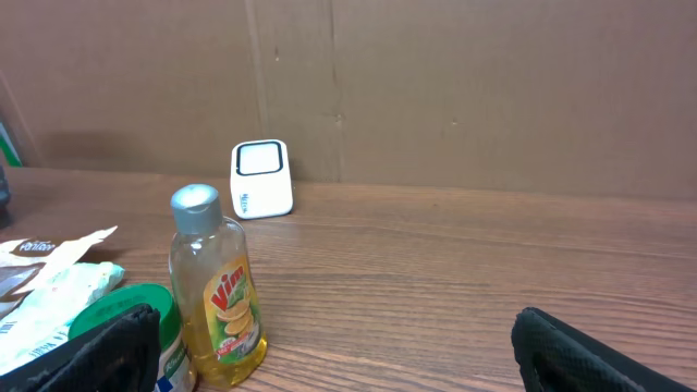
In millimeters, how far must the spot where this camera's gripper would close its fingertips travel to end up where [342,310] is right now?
276

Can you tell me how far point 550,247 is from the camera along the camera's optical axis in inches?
17.28

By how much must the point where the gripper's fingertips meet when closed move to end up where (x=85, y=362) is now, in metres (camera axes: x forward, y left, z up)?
(-0.027, 0.050, 0.002)

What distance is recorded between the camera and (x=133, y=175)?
2.438ft

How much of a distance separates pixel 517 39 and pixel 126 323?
21.99 inches

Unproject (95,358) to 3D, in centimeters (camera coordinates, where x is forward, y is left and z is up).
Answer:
(7.1, 5.1, -3.3)

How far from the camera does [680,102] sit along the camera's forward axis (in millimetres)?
472

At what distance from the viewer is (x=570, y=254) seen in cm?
42.6

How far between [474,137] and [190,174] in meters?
0.567

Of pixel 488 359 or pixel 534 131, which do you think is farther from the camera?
pixel 534 131

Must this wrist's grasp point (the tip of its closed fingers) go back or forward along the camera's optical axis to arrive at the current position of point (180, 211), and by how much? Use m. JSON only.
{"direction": "forward", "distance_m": 0.137}

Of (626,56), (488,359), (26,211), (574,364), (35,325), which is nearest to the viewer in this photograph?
(574,364)

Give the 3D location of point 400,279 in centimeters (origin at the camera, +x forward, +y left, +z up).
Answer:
(39.8, -6.2, -9.6)

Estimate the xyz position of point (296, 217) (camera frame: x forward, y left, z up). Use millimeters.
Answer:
(545, 75, -35)

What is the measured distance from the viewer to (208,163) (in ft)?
2.369

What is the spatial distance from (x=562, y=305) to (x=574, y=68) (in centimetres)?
33.2

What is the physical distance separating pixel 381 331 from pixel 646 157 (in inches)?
18.90

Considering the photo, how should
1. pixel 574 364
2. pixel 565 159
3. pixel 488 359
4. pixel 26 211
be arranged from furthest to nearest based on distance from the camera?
pixel 26 211 → pixel 565 159 → pixel 488 359 → pixel 574 364

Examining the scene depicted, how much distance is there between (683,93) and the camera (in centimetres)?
46.7

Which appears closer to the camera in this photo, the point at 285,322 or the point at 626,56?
the point at 285,322

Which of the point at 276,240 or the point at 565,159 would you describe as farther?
the point at 565,159

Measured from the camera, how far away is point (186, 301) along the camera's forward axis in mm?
251

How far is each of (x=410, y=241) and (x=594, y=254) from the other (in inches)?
8.67

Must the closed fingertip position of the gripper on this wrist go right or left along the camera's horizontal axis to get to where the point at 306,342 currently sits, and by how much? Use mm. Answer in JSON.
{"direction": "left", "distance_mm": 35}

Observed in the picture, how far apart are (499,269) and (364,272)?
156 millimetres

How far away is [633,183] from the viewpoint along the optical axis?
0.531 meters

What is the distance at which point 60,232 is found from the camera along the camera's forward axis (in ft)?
1.745
